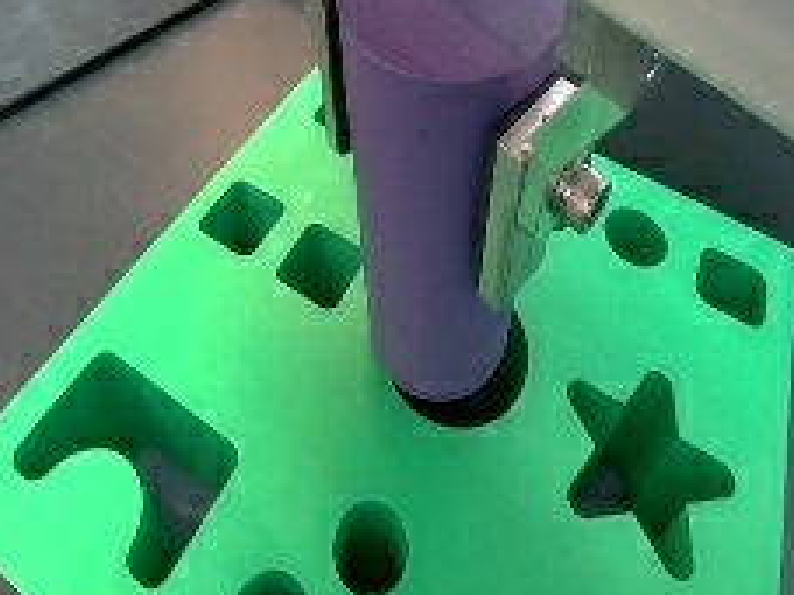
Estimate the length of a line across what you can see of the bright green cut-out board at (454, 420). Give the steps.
Actual span ≈ 25.5 cm
Endpoints: (18, 398), (783, 438)
Span in the image = √((783 − 18)² + (438 − 398)²) = 766 px
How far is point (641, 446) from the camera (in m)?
0.210
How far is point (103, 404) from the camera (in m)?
0.195
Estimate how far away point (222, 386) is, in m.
0.183
